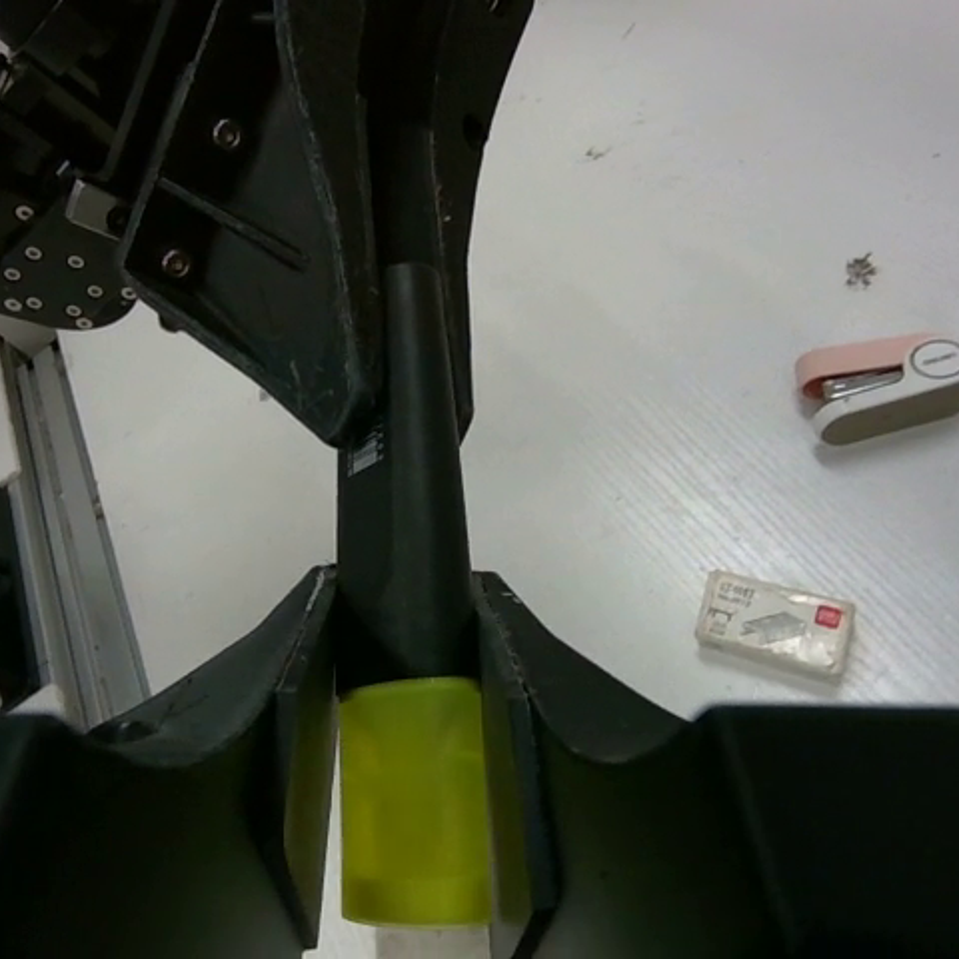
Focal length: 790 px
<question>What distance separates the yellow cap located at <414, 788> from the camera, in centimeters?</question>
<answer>Close to 10.8 centimeters.</answer>
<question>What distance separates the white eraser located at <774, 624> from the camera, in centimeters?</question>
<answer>Close to 30.8 centimeters.</answer>
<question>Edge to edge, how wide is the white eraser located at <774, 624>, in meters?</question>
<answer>I'd estimate 0.030 meters.</answer>
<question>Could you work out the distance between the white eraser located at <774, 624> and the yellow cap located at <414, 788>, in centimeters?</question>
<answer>About 24.7 centimeters, straight-line.</answer>
